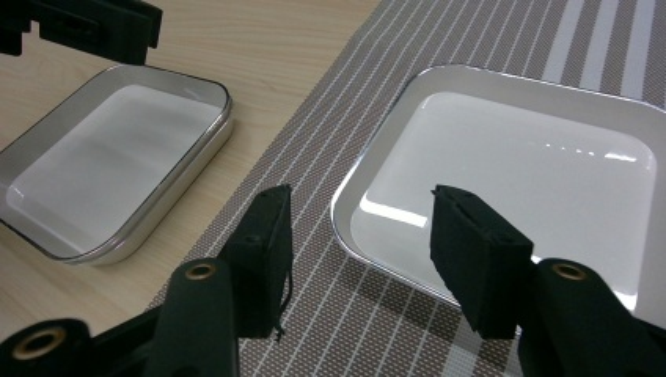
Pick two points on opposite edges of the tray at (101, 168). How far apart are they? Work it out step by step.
Actual size ≈ 15.3 cm
Edges: (33, 244), (173, 73)
Apparent size = sqrt((173 - 33)^2 + (244 - 73)^2) = 221 px
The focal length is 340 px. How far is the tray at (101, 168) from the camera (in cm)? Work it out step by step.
Depth = focal length * actual size / apparent size = 340 * 15.3 / 221 = 23.5 cm
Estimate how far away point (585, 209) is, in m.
0.18
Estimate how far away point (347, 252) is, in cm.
17.2
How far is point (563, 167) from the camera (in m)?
0.19
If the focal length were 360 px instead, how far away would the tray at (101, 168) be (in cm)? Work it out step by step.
Depth = focal length * actual size / apparent size = 360 * 15.3 / 221 = 24.9 cm
